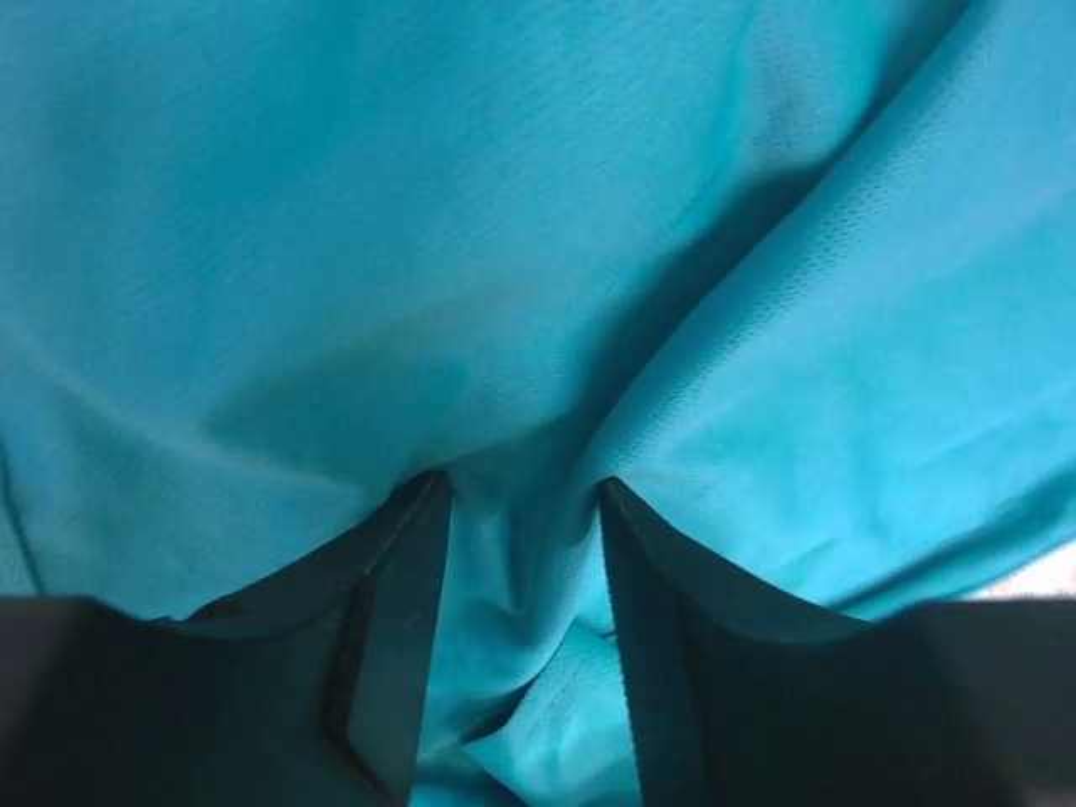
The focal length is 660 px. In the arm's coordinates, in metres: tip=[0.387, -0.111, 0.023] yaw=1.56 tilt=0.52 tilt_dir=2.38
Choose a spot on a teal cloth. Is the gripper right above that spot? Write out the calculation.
Teal cloth: pixel (733, 256)
Where the gripper would land: (518, 489)
Gap right in the picture ≈ 0.042 m
Gap up in the picture ≈ 0.051 m
Picture right, in the arm's axes = (cos(yaw), sin(yaw)) = (cos(1.56), sin(1.56)) = (0.011, 1.000)
Picture up, in the arm's axes = (-sin(yaw), cos(yaw)) = (-1.000, 0.011)
Move = gap right × picture right + gap up × picture up = 0.042 × (0.011, 1.000) + 0.051 × (-1.000, 0.011) = (-0.051, 0.043) m
Goal = tip + move = (0.387, -0.111) + (-0.051, 0.043) = (0.336, -0.068) m
Distance to move = √((-0.051)² + 0.043²) = 0.067 m
Lined up (within 0.02 m)? 0.067 ≥ 0.02, so no
